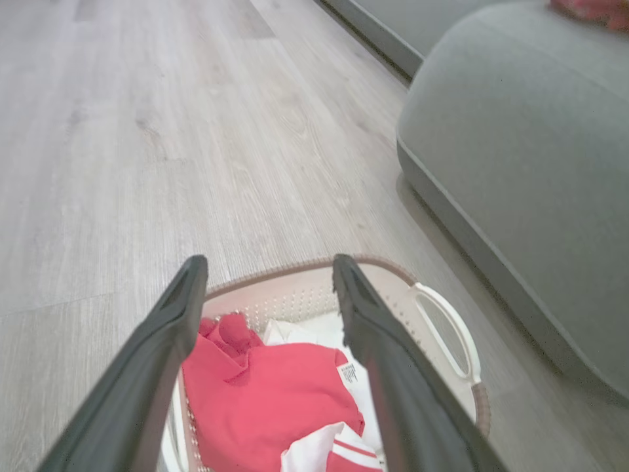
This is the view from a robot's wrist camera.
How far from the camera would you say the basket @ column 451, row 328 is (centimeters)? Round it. 37 cm
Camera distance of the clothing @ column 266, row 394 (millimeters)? 348 mm
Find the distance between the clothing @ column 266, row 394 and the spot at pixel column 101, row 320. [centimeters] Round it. 30 cm
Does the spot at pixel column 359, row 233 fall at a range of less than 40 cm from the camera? no
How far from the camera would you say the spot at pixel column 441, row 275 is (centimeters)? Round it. 61 cm
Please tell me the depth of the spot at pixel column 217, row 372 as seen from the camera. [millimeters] 363 mm
